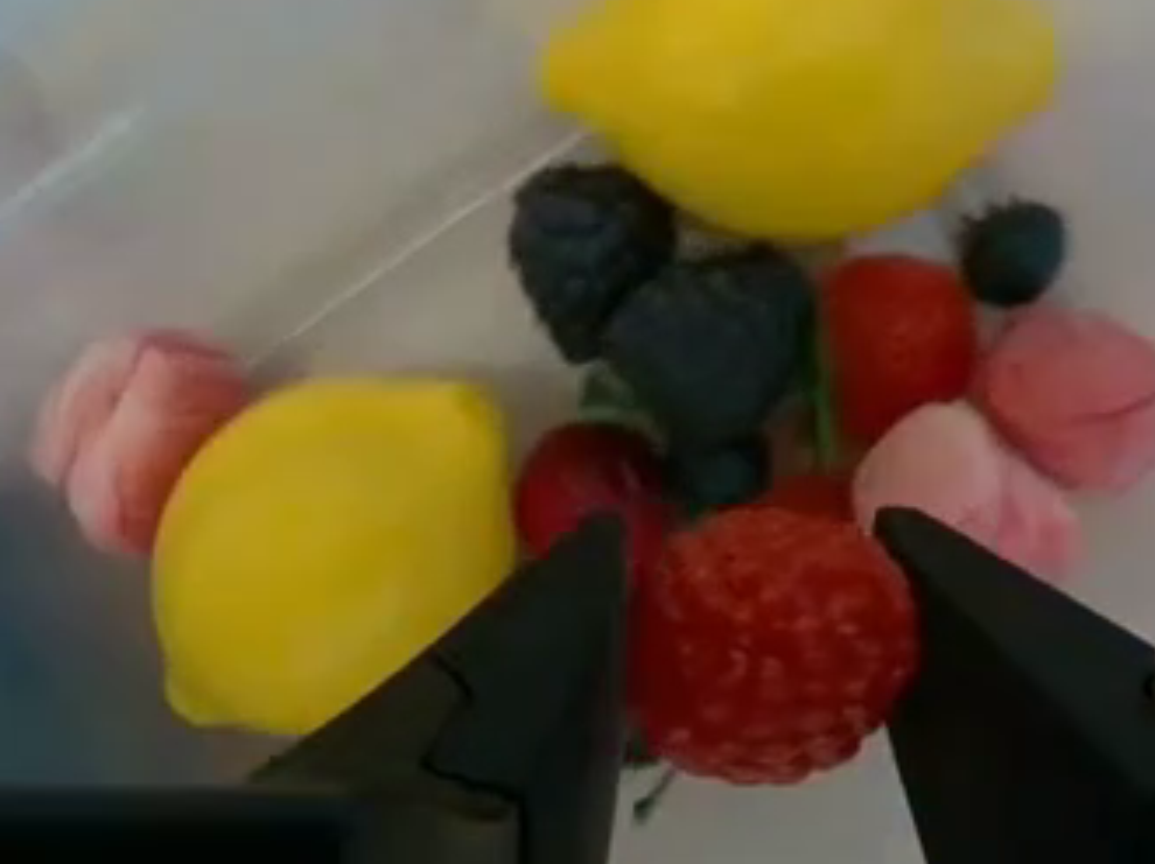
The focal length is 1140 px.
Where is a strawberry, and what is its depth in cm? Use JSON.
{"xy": [771, 641], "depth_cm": 8.7}
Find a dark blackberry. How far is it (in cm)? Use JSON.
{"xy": [593, 222], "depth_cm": 15.2}
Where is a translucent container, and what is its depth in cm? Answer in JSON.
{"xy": [180, 120], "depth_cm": 17.4}
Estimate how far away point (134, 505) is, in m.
0.151
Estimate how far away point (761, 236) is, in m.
0.146
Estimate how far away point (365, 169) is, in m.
0.173
